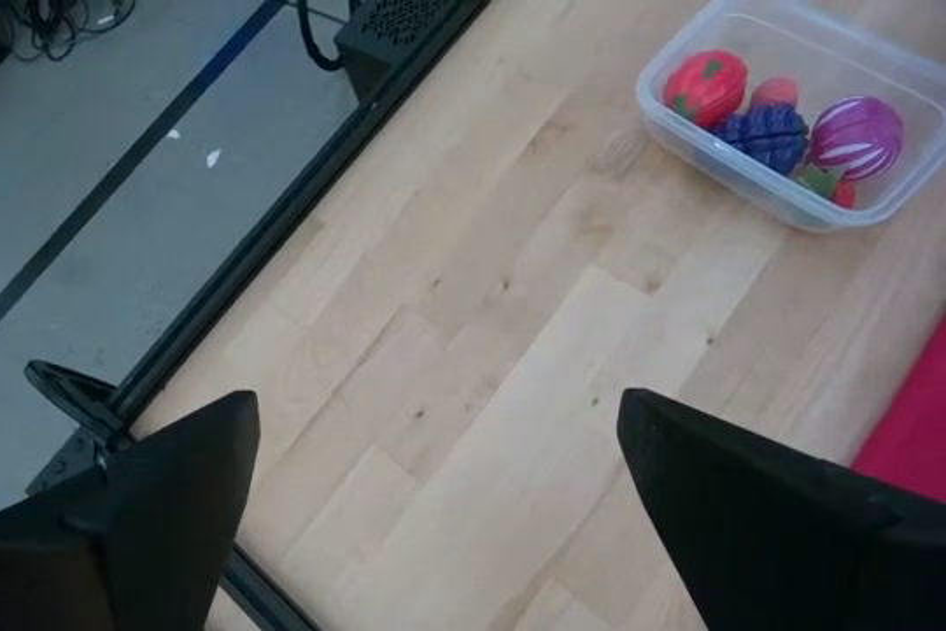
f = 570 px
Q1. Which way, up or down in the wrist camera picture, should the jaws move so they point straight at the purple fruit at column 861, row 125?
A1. Up.

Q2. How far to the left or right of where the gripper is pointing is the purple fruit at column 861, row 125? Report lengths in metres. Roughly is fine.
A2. 0.28m to the right.

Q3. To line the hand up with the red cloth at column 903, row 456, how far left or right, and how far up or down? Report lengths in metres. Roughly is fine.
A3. 0.28m to the right, 0.13m down.

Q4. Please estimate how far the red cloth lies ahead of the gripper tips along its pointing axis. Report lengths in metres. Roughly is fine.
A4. 0.18m.

